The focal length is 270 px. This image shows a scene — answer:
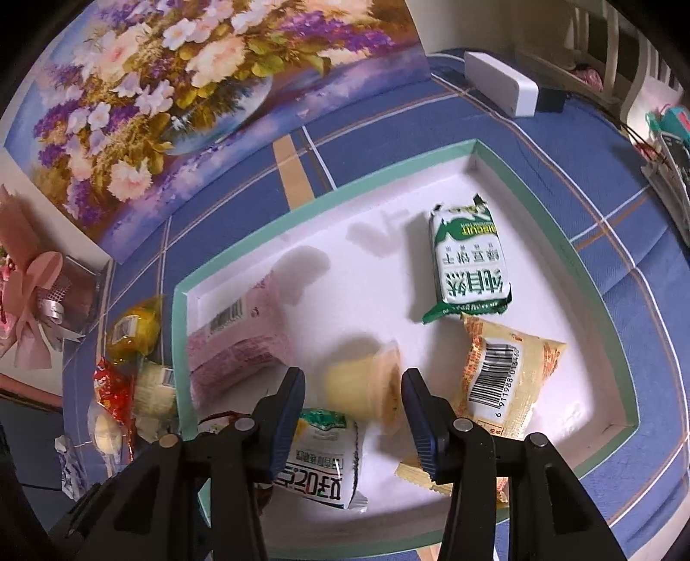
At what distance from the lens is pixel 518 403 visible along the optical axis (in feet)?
0.306

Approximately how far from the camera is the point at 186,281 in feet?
0.680

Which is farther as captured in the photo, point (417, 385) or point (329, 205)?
point (329, 205)

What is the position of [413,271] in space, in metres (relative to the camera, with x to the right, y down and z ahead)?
(0.043, -0.022, 0.174)

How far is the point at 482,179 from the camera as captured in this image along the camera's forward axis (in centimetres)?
17.7

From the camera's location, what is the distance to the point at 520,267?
0.149 metres

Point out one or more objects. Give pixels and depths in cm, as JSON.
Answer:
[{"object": "jelly cup", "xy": [362, 384], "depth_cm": 12.4}]

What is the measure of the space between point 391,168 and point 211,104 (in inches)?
9.85

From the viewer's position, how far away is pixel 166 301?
0.257 m

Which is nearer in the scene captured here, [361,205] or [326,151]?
[361,205]

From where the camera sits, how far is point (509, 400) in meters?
0.095

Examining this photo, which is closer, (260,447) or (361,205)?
(260,447)

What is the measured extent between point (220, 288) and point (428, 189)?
0.200m

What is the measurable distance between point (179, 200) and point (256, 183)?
15.0 centimetres

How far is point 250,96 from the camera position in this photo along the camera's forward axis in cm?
23.2

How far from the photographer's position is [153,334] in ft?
0.737

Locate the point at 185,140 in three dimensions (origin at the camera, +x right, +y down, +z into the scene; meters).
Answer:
(-0.212, -0.211, 0.247)

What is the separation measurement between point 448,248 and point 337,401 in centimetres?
10.3
